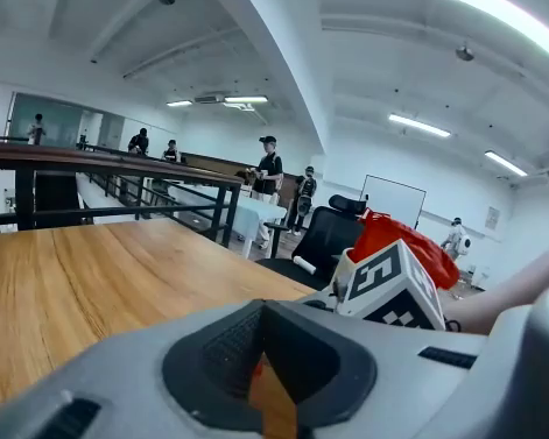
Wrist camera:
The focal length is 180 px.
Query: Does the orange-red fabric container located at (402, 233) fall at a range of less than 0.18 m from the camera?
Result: no
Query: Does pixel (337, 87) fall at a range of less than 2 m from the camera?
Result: no
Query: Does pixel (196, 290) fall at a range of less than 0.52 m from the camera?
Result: yes
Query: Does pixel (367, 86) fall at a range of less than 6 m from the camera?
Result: yes
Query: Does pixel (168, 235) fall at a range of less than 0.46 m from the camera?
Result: no
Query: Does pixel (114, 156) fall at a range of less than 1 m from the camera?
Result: yes
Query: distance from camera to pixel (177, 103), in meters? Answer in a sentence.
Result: It's 4.42 m away.
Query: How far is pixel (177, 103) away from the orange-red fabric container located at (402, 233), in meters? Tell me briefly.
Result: About 6.42 m apart.
